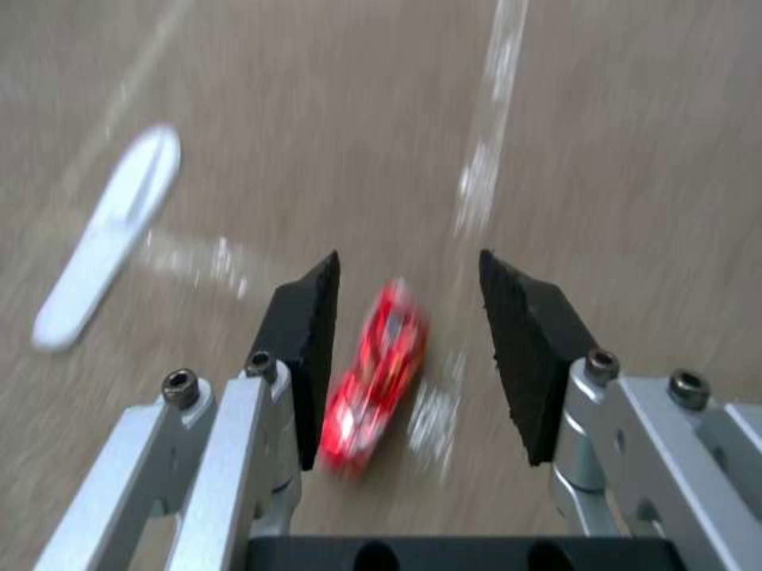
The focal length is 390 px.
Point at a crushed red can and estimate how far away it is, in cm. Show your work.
Location: (378, 377)
Endpoints: (352, 368), (405, 394)
Size in the image = √((405 − 352)² + (394 − 368)²) = 59 px
Real size ≈ 5.8 cm
Distance = focal length × real size ÷ size in the image = 390 × 5.8 ÷ 59 = 38.3 cm
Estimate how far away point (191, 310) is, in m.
0.491
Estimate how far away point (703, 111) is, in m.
0.488
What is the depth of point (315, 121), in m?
0.602
